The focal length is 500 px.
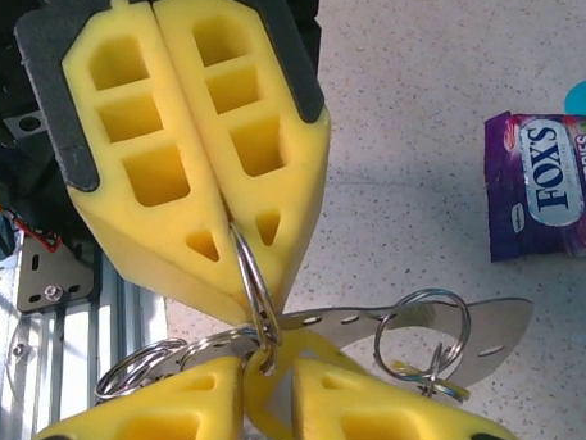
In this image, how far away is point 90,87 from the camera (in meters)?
0.090

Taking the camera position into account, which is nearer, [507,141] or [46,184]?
[46,184]

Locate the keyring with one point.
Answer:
[248,266]

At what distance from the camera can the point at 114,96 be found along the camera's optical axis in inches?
3.56

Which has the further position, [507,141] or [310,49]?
[507,141]

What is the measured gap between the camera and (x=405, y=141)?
45.1 cm

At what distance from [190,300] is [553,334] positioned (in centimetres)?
33.1

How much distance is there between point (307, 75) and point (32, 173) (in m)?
0.321

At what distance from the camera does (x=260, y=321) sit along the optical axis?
90 mm

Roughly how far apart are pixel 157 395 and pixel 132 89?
0.055 metres

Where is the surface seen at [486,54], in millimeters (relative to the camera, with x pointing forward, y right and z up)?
(493, 188, 162)

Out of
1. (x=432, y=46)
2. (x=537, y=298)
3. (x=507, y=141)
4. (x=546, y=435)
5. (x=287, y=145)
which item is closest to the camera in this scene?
(x=287, y=145)

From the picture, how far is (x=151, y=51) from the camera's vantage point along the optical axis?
0.093 meters

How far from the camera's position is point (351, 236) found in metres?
0.410

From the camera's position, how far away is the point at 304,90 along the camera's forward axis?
0.322 feet

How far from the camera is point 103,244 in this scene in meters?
0.092

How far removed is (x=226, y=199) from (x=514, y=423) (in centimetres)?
31.1

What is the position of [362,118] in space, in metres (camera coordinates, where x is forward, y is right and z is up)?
(0.472, 0.064, 0.095)
